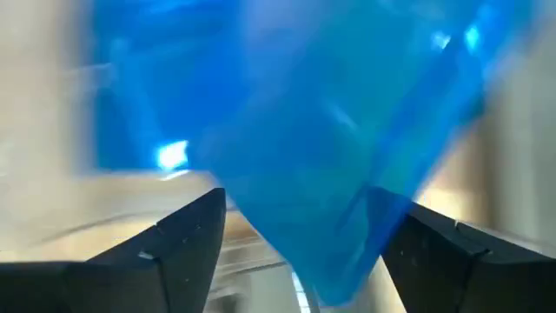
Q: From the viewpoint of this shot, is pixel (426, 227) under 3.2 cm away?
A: no
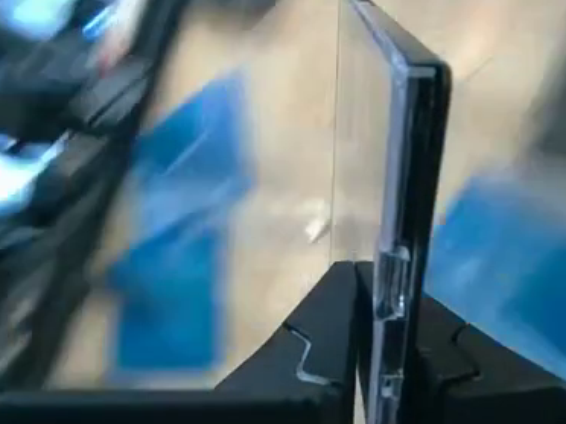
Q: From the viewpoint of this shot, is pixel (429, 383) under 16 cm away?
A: yes
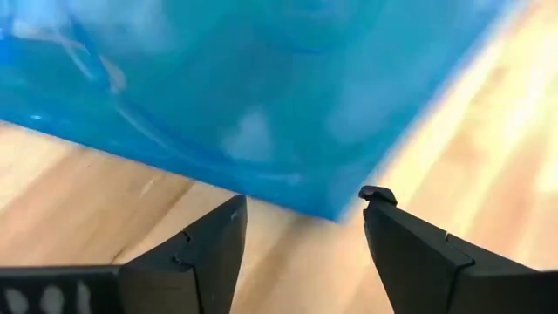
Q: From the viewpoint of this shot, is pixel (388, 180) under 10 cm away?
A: no
